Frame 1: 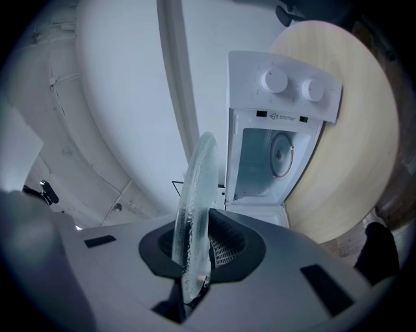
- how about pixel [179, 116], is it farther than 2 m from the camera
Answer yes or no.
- no
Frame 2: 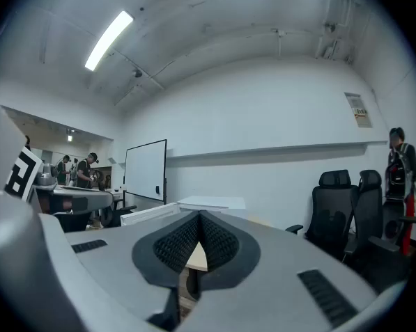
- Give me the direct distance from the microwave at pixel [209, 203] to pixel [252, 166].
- 0.812 m
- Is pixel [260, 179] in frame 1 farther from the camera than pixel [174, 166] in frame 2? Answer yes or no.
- no
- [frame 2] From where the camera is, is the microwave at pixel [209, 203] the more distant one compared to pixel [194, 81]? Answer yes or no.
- no
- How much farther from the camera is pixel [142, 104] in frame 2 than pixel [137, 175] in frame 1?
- 0.443 m
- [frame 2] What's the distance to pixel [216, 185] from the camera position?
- 1.380 m
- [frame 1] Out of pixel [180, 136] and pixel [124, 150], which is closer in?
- pixel [180, 136]
